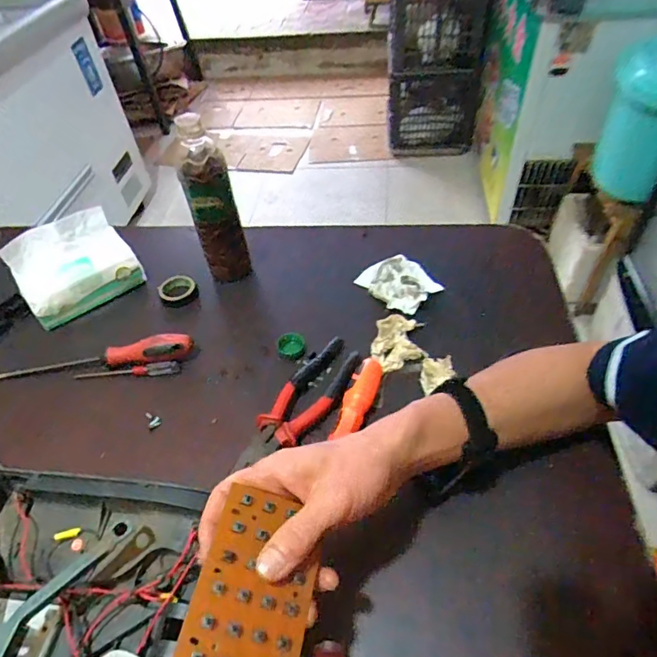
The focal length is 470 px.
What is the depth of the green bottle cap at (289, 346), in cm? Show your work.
Edges: (277, 346), (305, 346)
Actual span ≈ 3.4 cm
Span in the image = 305 − 277 = 28 px
Distance from the camera = focal length × actual span ÷ span in the image = 470 × 3.4 ÷ 28 = 57.1 cm
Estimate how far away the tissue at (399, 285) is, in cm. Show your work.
Edges: (364, 270), (417, 310)
Actual span ≈ 8.7 cm
Span in the image = √((417 − 364)² + (310 − 270)²) = 66 px
Distance from the camera = focal length × actual span ÷ span in the image = 470 × 8.7 ÷ 66 = 62.0 cm
